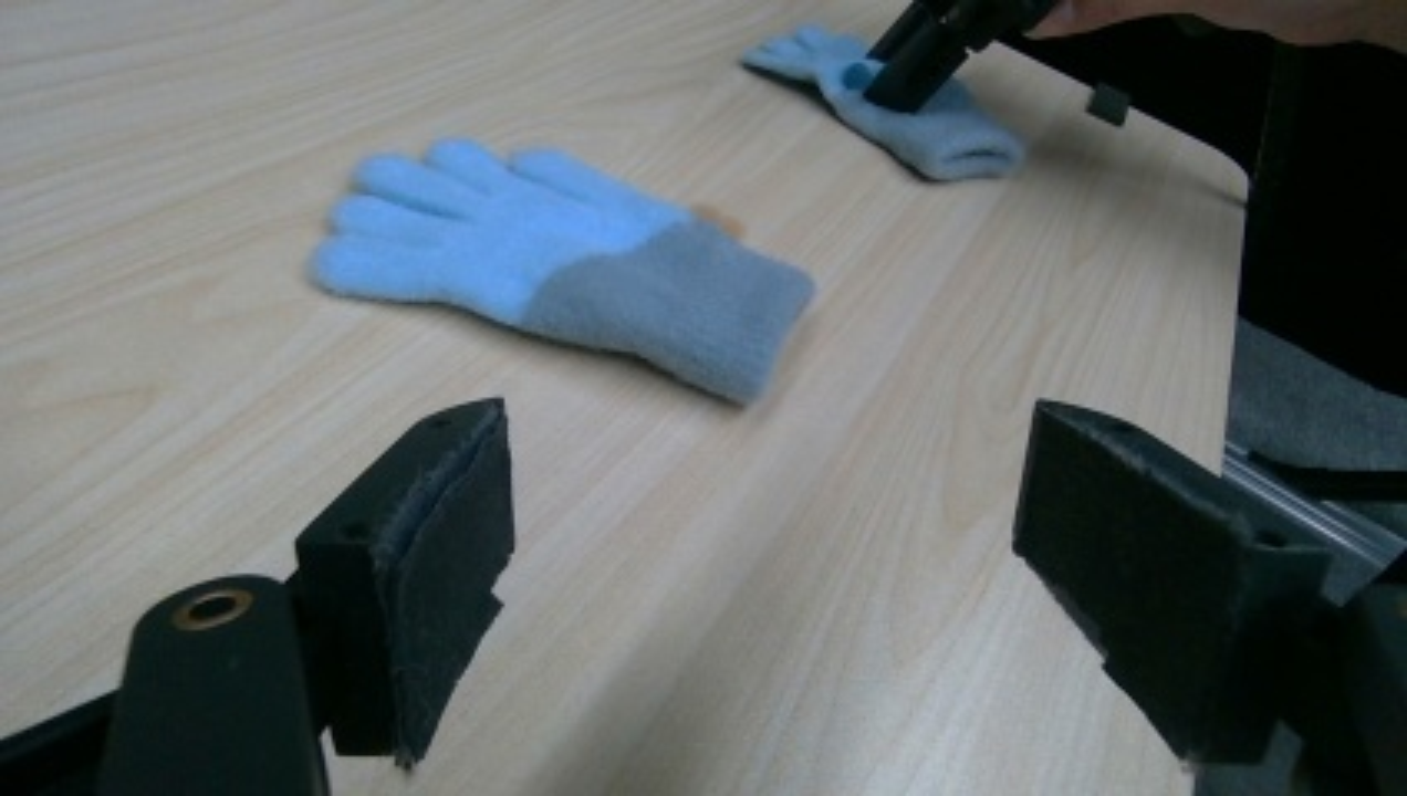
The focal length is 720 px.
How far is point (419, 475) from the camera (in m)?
0.075
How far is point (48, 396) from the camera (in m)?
0.152
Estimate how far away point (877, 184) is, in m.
0.291
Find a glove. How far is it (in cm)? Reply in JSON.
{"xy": [519, 240], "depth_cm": 20.2}
